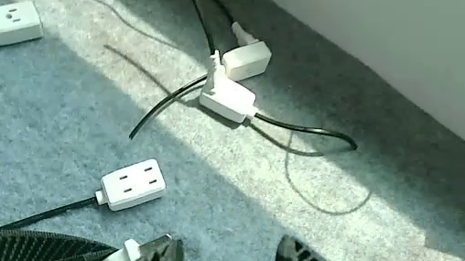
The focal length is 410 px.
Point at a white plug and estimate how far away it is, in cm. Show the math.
Position in the image: (14, 23)
Edge pixels: (3, 6), (11, 43)
Size in the image = sqrt((11 - 3)**2 + (43 - 6)**2) = 38 px
Real size ~ 3.4 cm
Depth = focal length * real size / size in the image = 410 * 3.4 / 38 = 36.7 cm
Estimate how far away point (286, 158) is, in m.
0.403
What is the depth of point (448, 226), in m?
0.412
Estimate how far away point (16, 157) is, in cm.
35.0
